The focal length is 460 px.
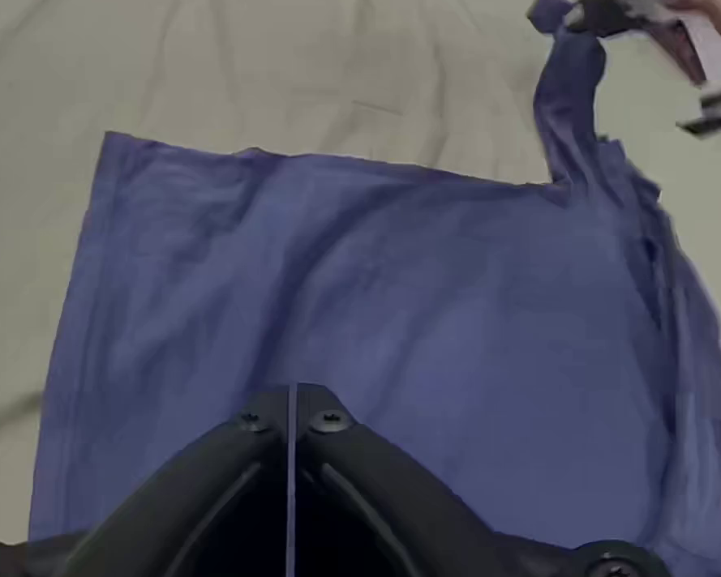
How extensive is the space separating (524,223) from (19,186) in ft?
1.21

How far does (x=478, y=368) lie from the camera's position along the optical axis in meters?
0.28

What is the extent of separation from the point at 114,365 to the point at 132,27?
0.30 meters

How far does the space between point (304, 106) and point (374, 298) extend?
17.3 centimetres

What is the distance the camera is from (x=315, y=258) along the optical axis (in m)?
0.27

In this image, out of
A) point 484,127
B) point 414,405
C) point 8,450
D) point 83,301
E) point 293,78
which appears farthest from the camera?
point 484,127

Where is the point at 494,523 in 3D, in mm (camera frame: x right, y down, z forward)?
(76, 132, 236)

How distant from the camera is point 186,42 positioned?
33.6 cm

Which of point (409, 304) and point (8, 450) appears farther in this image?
point (409, 304)

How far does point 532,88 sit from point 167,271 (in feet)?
1.56

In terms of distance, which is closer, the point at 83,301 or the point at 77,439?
the point at 77,439

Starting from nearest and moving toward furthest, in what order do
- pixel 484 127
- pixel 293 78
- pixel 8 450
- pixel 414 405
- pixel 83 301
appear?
pixel 8 450
pixel 83 301
pixel 414 405
pixel 293 78
pixel 484 127

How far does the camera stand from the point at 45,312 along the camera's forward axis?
0.20 m

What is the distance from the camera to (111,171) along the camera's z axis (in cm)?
25.4

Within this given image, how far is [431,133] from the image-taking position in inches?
15.17

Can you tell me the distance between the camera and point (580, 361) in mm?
314

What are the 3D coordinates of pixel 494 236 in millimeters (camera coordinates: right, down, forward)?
(102, -36, 343)

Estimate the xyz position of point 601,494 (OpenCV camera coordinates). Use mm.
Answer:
(159, 141, 267)

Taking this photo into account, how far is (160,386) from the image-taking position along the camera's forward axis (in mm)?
208

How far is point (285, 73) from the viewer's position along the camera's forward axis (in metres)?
0.36

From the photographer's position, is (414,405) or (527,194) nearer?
(414,405)

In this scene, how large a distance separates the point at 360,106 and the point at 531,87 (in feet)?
0.88

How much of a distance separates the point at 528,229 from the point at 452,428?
18.4 cm
